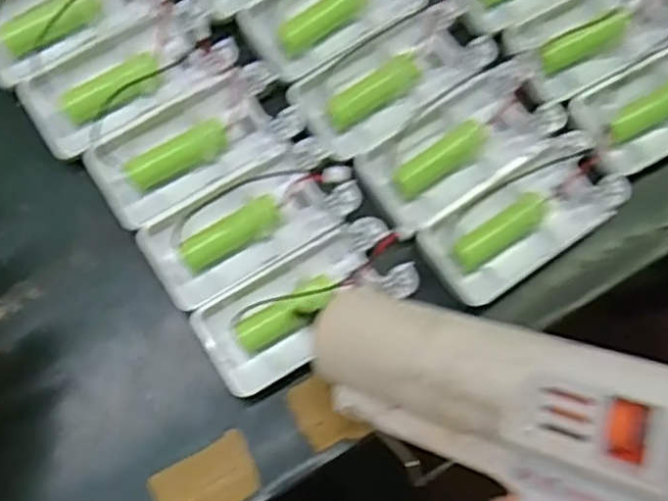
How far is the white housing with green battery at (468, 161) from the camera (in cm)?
35.1
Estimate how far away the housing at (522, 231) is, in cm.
34.4
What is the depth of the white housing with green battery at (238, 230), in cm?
34.4
